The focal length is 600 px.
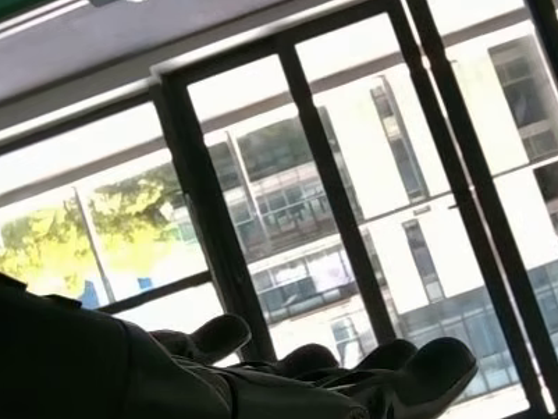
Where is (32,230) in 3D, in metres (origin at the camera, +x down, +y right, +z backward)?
(0.090, -1.071, -2.681)

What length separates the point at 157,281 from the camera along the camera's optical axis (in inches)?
102.47

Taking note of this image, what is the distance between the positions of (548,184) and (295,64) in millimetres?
1175

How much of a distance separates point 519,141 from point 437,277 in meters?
0.663

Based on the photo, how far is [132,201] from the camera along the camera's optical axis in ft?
8.626

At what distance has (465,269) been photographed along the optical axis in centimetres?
244.5

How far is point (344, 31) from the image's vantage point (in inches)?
99.70

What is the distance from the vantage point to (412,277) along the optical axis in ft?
8.106

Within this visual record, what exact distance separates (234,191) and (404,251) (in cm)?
75.8

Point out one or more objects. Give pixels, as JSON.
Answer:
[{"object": "windows", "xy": [505, 174]}]

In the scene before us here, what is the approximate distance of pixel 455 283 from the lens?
2.449 meters

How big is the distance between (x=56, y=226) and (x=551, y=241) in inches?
83.05

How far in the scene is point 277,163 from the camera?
8.370 feet

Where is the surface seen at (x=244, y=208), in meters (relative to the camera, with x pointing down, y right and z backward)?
(-0.007, -0.143, -2.563)

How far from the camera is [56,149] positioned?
8.778 ft
